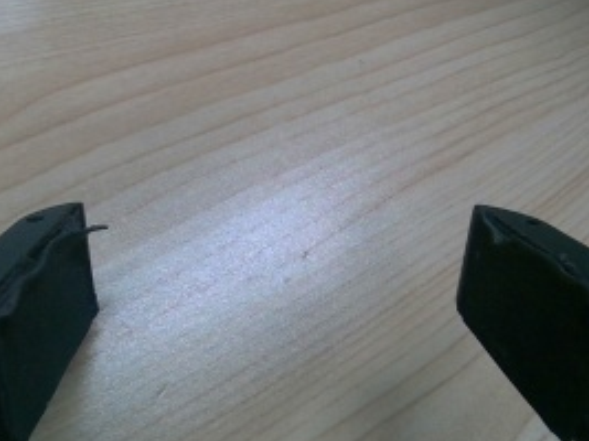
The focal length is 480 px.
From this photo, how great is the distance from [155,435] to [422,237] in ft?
0.299

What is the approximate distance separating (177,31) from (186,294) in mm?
92

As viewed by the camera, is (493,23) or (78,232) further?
(493,23)

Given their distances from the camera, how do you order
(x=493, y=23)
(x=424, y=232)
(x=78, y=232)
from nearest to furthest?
(x=78, y=232), (x=424, y=232), (x=493, y=23)

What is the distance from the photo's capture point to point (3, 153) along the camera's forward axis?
0.116 meters

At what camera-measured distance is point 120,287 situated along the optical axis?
108 mm

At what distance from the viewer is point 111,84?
137 mm

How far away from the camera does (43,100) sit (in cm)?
12.7

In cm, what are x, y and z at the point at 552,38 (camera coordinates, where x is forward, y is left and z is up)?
(22.7, -11.4, 8.1)

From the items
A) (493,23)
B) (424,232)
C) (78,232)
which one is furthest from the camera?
(493,23)

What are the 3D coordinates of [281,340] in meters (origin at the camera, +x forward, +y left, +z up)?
(0.114, 0.003, -0.029)

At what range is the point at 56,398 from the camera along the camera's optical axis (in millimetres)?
92

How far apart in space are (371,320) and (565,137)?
0.120m

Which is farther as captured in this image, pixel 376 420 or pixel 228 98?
pixel 228 98

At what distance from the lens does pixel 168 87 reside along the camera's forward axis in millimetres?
144

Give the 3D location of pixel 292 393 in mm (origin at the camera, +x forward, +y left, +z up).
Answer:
(108, 1, -40)

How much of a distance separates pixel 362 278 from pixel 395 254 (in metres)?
0.014

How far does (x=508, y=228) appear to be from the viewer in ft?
0.292

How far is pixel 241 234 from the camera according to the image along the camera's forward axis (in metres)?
0.126

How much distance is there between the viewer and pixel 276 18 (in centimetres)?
17.5

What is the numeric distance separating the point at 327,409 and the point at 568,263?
0.195 feet

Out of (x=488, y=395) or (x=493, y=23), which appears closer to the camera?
(x=488, y=395)

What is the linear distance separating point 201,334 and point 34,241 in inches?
1.84
